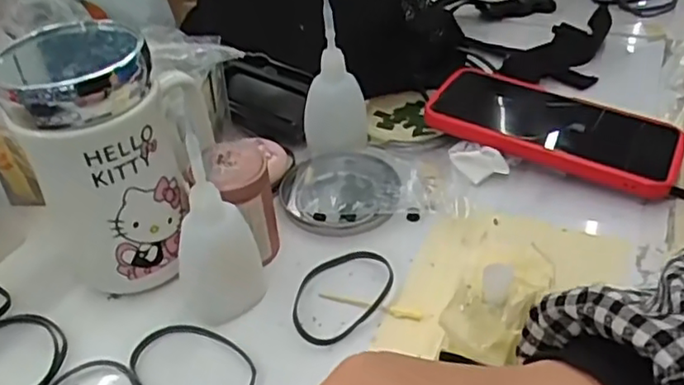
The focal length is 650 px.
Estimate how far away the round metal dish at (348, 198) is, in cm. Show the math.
Edge pixels: (279, 193), (400, 193)
True size ≈ 8.1 cm
Size in the image = 400 - 279 = 121 px
Depth = focal length * true size / size in the image = 650 * 8.1 / 121 = 43.5 cm
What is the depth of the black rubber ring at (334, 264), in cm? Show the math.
Edge pixels: (296, 331), (384, 256)
True size ≈ 6.5 cm
Size in the image = sqrt((384 - 296)^2 + (331 - 256)^2) = 116 px
Depth = focal length * true size / size in the image = 650 * 6.5 / 116 = 36.4 cm
